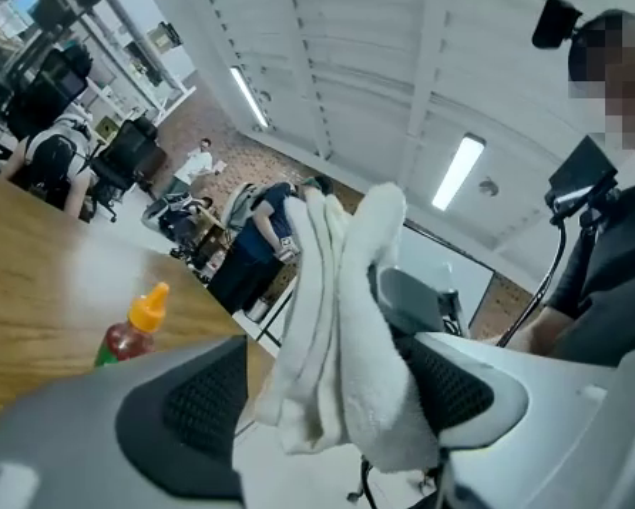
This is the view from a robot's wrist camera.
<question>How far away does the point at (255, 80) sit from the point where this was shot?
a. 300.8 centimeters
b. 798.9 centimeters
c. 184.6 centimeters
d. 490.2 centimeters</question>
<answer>a.</answer>
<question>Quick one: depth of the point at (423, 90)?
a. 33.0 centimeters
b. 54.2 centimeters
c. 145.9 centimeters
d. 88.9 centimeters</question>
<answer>c.</answer>
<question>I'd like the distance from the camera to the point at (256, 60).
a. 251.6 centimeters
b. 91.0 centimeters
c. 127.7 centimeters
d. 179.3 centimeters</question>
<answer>a.</answer>
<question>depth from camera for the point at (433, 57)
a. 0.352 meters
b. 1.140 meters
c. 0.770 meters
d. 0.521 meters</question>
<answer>b.</answer>
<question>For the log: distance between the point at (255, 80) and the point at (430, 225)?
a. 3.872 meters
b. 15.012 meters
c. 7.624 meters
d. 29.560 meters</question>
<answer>a.</answer>
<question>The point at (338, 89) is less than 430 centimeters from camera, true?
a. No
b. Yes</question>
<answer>b.</answer>
